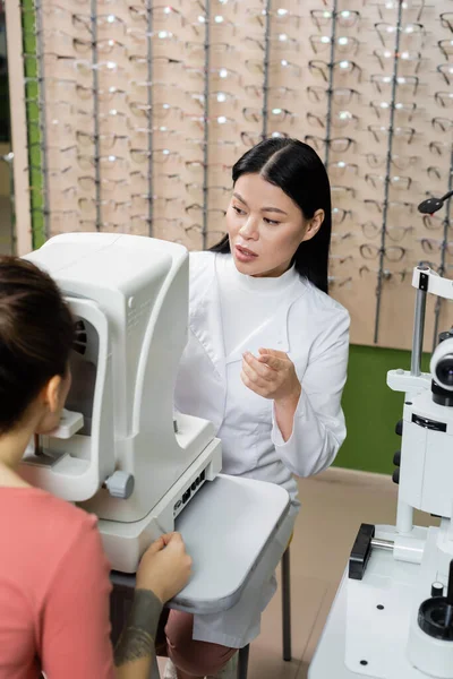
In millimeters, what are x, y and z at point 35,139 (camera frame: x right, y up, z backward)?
(-761, 797, -3248)

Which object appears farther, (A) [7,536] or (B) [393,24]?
(B) [393,24]

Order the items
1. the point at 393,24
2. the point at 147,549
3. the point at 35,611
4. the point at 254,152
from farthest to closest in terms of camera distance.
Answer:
the point at 393,24, the point at 254,152, the point at 147,549, the point at 35,611

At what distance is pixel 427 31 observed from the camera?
272cm

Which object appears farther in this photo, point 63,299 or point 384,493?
point 384,493

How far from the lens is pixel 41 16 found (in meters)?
3.08

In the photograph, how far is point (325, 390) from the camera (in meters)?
1.76

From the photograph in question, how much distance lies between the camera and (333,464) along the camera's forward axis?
328 cm

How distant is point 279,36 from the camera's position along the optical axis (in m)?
2.85

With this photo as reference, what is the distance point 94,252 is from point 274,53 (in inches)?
73.8

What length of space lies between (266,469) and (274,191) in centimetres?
62

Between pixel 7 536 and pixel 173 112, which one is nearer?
pixel 7 536

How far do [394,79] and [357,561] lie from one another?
6.33ft

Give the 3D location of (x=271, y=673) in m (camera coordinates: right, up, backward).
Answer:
(0.12, -0.93, -2.26)

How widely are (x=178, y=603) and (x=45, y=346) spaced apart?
45 centimetres

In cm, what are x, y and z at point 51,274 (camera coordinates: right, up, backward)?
(-25, 9, -118)

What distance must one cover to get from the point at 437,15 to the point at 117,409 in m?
2.10

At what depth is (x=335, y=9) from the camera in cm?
276

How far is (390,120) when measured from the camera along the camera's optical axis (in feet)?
9.24

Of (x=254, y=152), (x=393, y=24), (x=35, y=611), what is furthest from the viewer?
(x=393, y=24)

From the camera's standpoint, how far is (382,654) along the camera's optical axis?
3.81 ft

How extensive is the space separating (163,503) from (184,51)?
6.93 ft

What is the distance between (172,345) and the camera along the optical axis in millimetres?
1332
